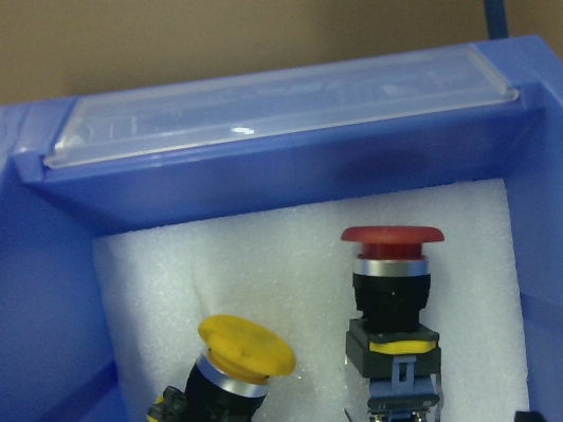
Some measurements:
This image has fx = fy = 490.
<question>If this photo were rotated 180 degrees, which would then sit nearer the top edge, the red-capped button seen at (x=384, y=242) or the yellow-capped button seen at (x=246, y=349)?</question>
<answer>the yellow-capped button</answer>
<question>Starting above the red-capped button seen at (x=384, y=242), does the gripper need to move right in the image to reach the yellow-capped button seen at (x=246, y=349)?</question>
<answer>no</answer>
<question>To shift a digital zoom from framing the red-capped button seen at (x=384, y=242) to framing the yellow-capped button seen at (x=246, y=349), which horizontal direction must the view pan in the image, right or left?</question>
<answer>left</answer>
